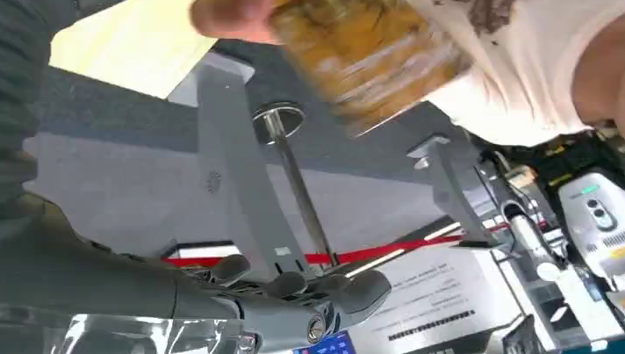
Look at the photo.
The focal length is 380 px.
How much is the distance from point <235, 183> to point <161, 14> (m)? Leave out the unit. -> 0.92
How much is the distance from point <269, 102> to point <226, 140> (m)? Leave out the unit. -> 0.62
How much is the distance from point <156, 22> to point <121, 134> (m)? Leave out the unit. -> 1.53
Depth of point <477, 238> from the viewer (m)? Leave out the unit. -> 2.85
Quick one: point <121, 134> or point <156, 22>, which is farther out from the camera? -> point <121, 134>
